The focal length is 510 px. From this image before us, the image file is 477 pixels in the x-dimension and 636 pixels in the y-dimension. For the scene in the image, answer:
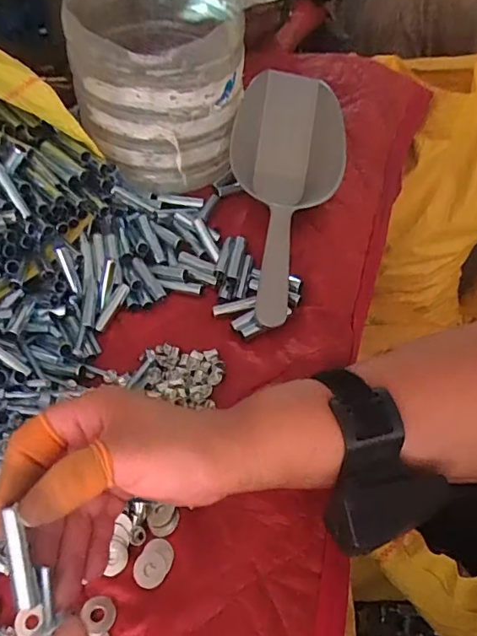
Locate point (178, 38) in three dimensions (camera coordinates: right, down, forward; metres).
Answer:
(-0.060, -0.278, 0.537)

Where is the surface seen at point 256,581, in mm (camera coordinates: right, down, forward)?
(11, 160, 299)

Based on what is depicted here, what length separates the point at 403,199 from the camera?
77.6 cm

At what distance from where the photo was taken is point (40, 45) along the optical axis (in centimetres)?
72.9

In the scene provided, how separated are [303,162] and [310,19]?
0.429 meters

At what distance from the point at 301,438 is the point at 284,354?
13.4cm

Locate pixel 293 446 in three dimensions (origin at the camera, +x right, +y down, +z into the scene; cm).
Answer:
(2.9, 6.9, 27.1)

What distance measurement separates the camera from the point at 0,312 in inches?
16.23

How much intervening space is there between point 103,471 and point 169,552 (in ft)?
0.369

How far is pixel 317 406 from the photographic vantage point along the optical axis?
0.286 metres

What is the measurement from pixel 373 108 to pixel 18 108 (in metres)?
0.399

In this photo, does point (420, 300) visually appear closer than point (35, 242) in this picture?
No

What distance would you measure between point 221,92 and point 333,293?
19.9 cm

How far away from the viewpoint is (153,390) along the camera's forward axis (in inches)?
15.17

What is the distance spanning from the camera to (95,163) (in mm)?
464

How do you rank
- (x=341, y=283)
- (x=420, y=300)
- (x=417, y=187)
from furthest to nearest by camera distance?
(x=420, y=300) → (x=417, y=187) → (x=341, y=283)

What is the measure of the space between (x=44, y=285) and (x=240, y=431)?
25.6 centimetres

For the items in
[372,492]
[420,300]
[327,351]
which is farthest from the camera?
[420,300]

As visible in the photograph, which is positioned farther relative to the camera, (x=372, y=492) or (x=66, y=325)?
(x=66, y=325)

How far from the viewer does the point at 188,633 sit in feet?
0.928

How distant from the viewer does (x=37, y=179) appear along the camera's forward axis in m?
0.447

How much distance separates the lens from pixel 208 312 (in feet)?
1.442
